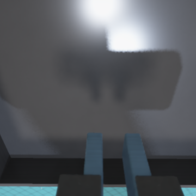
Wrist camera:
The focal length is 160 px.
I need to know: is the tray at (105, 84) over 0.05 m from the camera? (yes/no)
yes
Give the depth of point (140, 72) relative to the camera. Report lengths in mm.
117 mm, roughly.
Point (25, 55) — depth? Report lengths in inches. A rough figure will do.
4 in.
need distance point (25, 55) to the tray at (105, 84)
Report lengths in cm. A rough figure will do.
roughly 6 cm
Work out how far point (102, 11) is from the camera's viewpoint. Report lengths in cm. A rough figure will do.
Somewhere near 10 cm.
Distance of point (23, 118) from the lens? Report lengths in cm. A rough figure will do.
The camera is 14 cm from point (23, 118).
